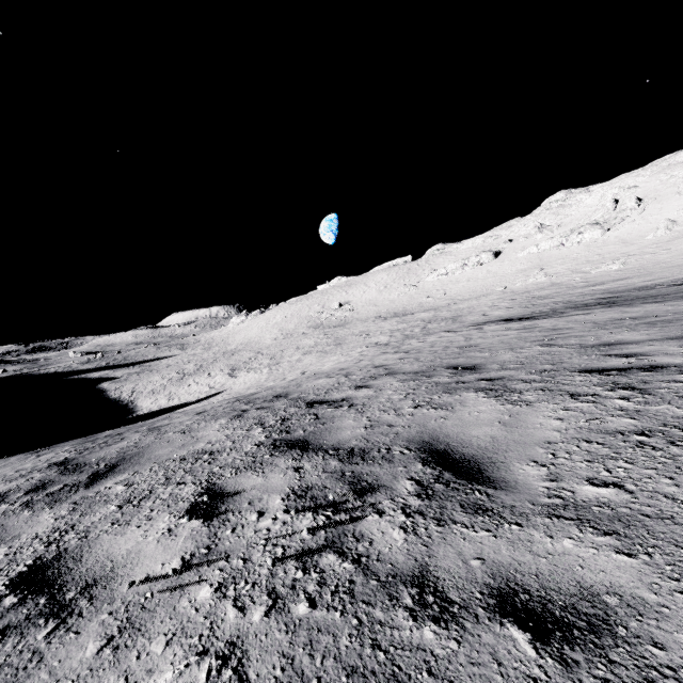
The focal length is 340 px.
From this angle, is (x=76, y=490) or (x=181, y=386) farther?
(x=181, y=386)

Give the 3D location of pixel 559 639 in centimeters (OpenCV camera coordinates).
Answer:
(76, 104, 119)

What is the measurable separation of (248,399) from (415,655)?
297 inches

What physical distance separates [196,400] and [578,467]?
1320 inches

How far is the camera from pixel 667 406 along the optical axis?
2.94 meters

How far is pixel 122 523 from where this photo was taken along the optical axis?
105 inches

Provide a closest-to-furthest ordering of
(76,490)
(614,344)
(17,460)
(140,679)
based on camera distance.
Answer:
(140,679) → (76,490) → (614,344) → (17,460)

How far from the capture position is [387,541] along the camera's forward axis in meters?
1.86

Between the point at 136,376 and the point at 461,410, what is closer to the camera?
the point at 461,410

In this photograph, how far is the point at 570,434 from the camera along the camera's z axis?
276cm

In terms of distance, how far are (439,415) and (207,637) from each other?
9.70 feet

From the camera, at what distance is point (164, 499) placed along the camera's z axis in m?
2.95

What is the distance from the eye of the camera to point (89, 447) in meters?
6.41

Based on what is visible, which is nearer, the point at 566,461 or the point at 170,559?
the point at 170,559

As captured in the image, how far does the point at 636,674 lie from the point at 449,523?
928mm

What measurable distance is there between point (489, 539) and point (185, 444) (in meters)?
4.29

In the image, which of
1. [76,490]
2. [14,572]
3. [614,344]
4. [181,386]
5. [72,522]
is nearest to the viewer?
[14,572]

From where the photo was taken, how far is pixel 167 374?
165 feet

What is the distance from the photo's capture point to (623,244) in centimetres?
3919

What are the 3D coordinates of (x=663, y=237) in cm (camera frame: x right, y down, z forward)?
(3374, -1091, 3581)

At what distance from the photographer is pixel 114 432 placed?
932cm

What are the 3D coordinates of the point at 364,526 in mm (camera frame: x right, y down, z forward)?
(136, 1100, 2029)

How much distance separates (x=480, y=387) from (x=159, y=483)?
4013 mm
